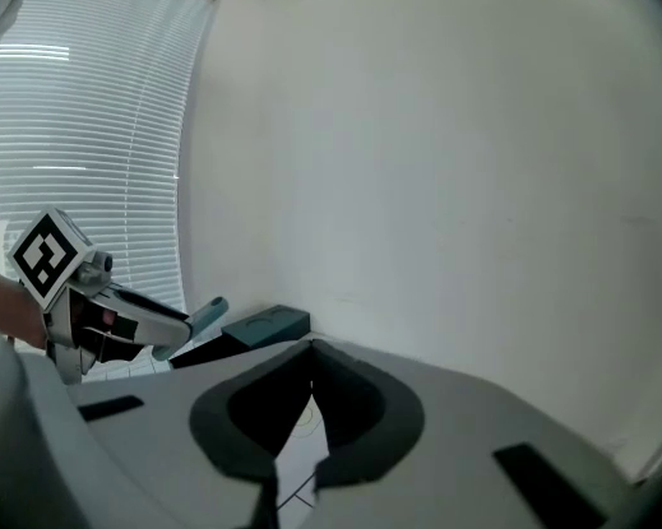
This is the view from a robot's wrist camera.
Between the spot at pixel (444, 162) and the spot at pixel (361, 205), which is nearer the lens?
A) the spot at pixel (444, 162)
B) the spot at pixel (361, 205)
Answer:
A
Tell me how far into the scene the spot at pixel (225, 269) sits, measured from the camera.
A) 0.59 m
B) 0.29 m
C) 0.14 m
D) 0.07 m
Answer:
A
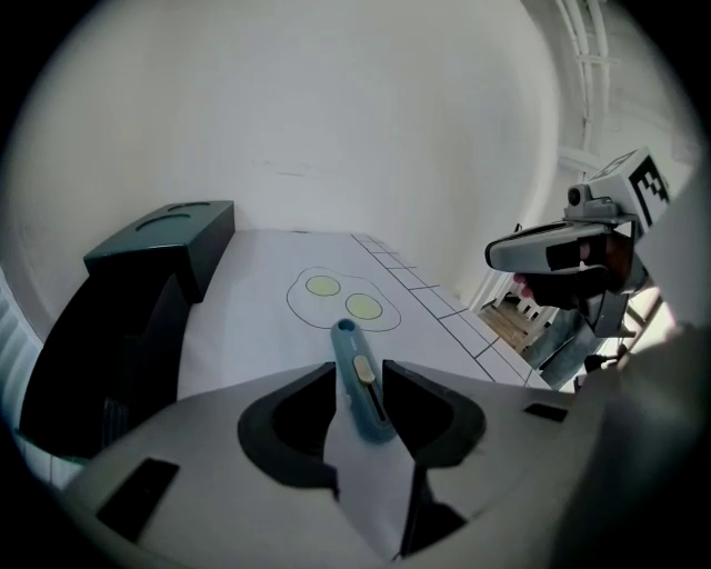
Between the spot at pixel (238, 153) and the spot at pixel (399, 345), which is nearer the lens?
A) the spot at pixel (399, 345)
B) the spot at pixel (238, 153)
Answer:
A
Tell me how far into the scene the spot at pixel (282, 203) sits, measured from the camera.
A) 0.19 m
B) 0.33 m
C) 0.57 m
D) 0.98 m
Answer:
B
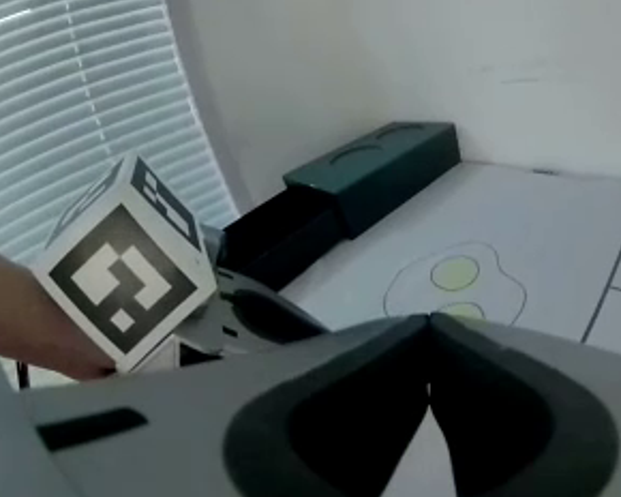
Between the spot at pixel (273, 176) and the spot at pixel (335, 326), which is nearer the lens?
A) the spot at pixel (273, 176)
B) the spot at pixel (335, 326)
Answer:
B
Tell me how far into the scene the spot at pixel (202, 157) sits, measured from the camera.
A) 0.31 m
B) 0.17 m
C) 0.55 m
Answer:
C
